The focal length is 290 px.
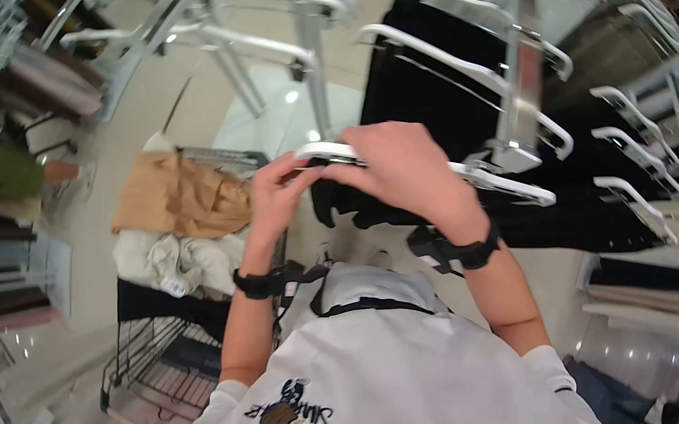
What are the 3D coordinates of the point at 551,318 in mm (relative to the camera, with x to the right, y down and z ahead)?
(1982, 980, 2011)

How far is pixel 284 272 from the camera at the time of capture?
39.4 centimetres

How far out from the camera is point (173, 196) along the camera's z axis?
2.055 ft

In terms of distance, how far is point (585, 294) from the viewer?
126.4cm

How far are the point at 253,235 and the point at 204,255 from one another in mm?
411

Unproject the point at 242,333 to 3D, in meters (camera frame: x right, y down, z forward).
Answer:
(-0.142, 0.171, 0.369)

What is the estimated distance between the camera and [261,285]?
37.7 centimetres

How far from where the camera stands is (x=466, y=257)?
277 mm

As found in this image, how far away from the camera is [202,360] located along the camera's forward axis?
0.77 meters

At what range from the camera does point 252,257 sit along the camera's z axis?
36.4 centimetres

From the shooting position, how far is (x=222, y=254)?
0.71m

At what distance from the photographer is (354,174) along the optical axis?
29.7cm

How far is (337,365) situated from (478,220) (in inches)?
8.08

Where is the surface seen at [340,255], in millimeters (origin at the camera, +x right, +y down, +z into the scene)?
(3, 223, 1464)

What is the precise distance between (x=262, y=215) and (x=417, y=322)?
0.809ft

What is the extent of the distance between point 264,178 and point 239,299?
0.17 meters

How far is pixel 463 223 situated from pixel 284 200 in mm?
209
